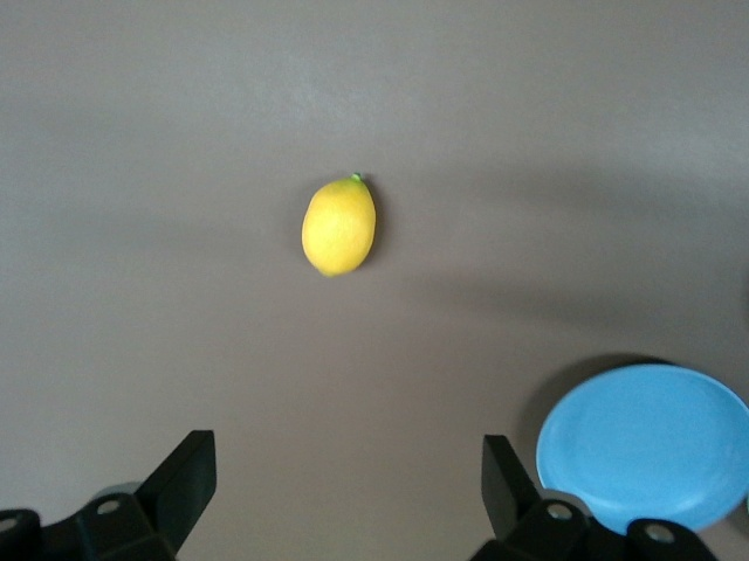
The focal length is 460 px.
Looking at this frame, how far are the fingertips from the yellow lemon?
24.1 cm
Determine the axial distance between the fingertips and the blue plate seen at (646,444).
27.1 cm
Is the blue plate rightward of where the gripper currently is? Answer yes or no.
Yes
